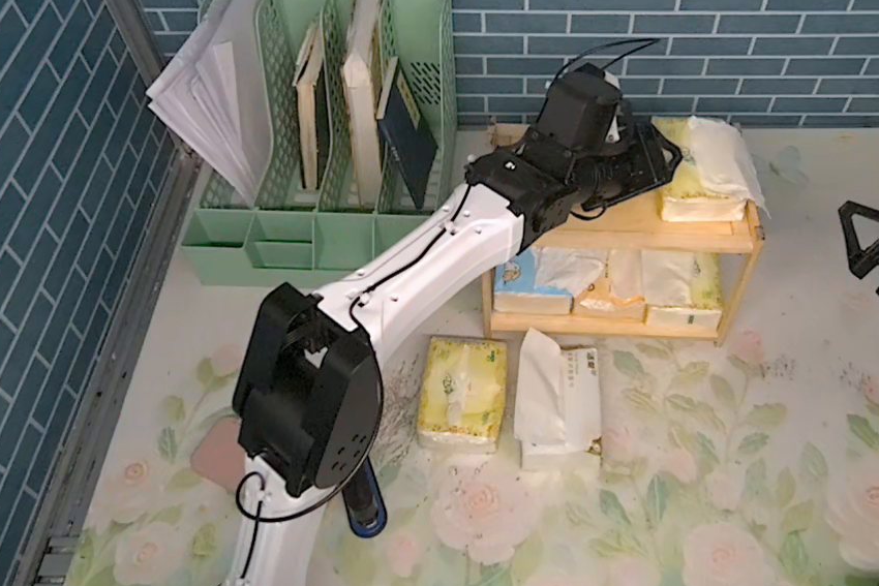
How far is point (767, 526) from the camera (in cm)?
85.0
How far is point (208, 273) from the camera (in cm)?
105.3
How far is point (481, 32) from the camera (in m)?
1.13
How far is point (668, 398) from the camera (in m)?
0.94
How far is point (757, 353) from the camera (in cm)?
98.8
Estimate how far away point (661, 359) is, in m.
0.98
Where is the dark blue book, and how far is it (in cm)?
(404, 126), 110.7 cm
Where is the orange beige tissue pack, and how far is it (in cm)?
(600, 298), 96.0 cm
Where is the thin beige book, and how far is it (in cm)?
(309, 69), 101.3 cm
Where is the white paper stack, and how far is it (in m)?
(215, 102), 0.929 m
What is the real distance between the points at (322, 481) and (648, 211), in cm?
47.2
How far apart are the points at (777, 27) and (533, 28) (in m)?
0.36
